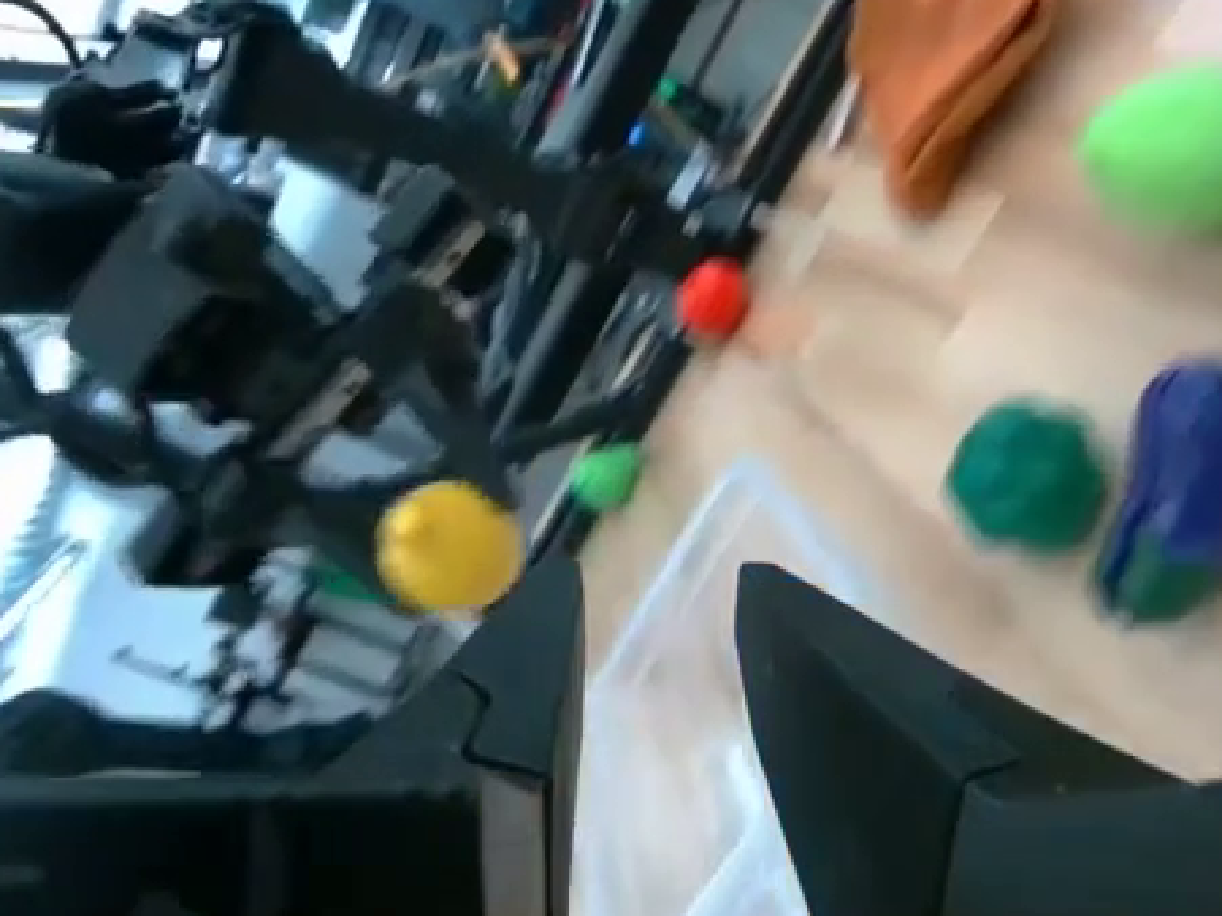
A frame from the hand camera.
If someone meant to list the light green fruit at (1209, 139) and the yellow toy lemon from left to right but mistakenly went right to left, which would they name first, the light green fruit at (1209, 139) or the yellow toy lemon? Answer: the light green fruit
If I exchange the positions of the light green fruit at (1209, 139) and the yellow toy lemon, which way does the light green fruit at (1209, 139) travel in this photo, left or right? Answer: left
